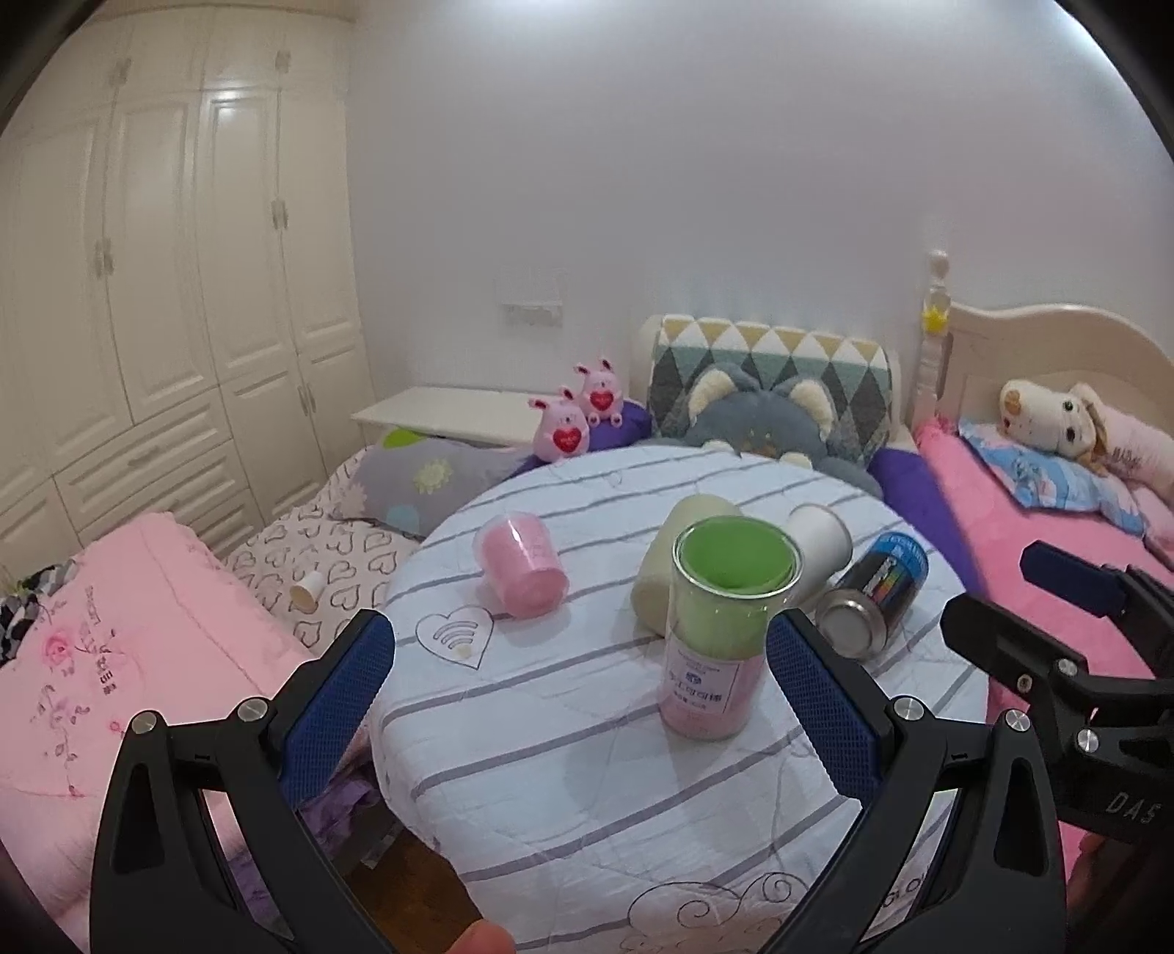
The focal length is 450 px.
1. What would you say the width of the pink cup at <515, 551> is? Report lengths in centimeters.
5.9 cm
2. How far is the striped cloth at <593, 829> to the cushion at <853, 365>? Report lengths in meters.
1.177 m
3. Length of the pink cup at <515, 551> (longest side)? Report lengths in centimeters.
8.8 cm
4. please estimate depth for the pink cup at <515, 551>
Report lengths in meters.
0.350 m
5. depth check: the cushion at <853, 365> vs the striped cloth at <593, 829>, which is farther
the cushion
